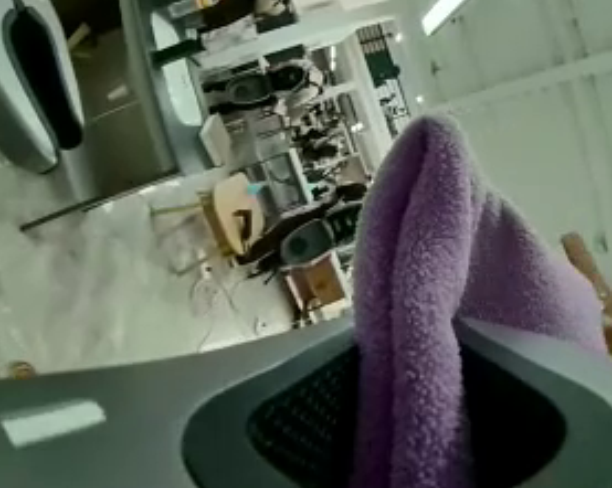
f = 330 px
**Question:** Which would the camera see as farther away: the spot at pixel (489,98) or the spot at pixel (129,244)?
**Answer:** The more distant is the spot at pixel (489,98).

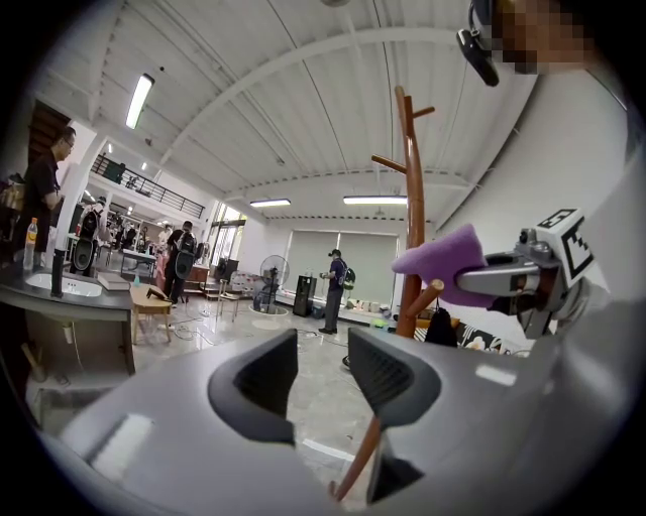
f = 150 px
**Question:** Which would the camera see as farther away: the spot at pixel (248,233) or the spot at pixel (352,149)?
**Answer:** The more distant is the spot at pixel (248,233).

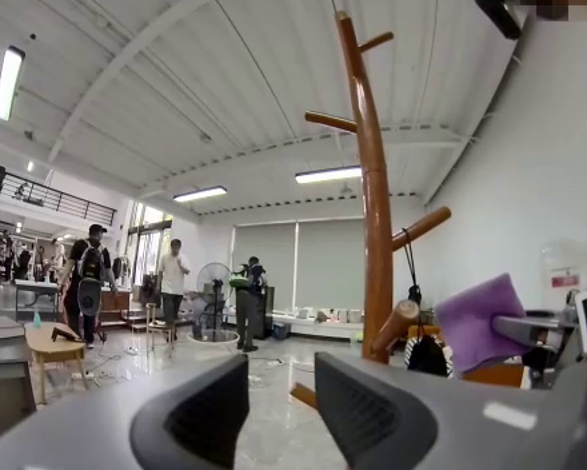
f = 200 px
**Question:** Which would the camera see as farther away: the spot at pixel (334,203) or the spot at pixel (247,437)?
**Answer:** The more distant is the spot at pixel (334,203).

